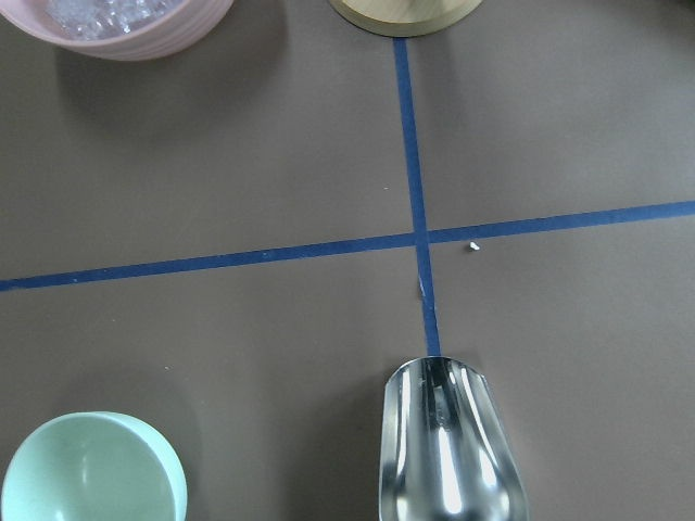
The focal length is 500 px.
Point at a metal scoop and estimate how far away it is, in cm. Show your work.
Location: (451, 445)
Edges: (381, 438), (505, 438)
Span in the image = 505 − 381 = 124 px
True span ≈ 8.5 cm
Distance from the camera = focal length × true span ÷ span in the image = 500 × 8.5 ÷ 124 = 34.3 cm
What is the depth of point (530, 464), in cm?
36.3
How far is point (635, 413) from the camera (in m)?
0.356
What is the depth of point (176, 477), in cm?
37.4
